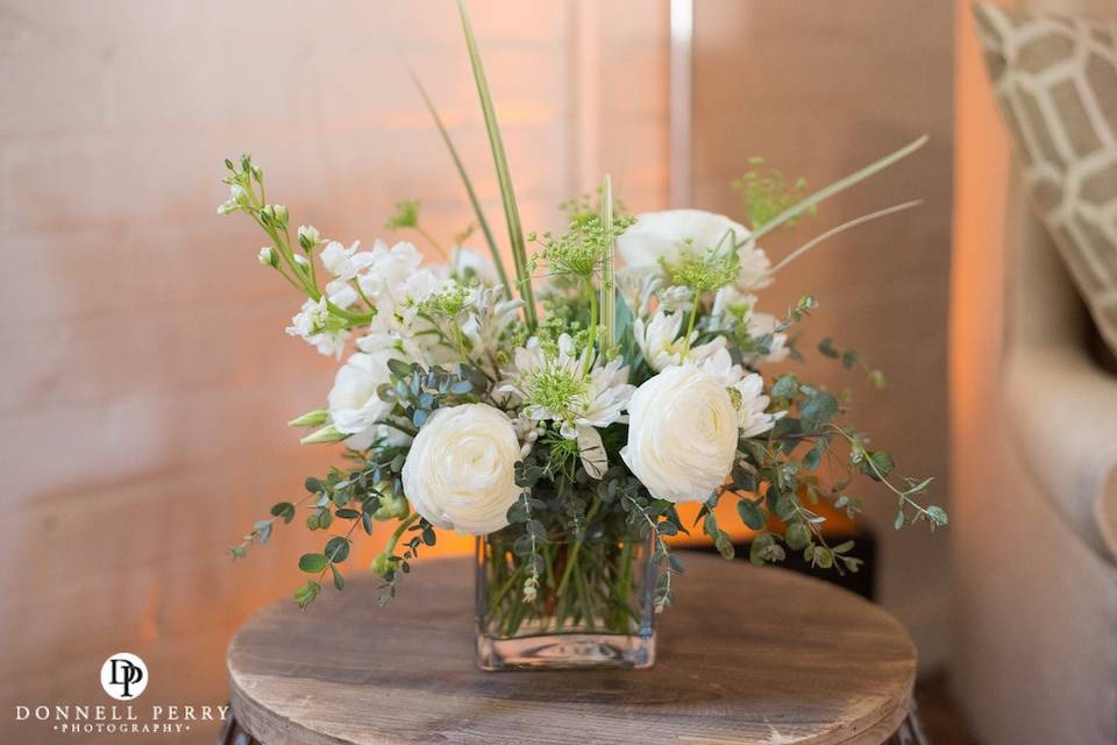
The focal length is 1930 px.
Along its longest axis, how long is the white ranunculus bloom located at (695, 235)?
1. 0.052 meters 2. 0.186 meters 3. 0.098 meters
3
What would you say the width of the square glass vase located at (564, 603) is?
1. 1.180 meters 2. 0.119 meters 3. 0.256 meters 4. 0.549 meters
2
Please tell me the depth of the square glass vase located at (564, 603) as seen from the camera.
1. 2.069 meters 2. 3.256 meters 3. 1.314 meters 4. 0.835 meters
3
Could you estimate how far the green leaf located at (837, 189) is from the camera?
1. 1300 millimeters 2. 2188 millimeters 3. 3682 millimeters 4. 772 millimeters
1
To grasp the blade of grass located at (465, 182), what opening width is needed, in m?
0.005 meters.
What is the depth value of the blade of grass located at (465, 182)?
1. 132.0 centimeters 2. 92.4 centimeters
1
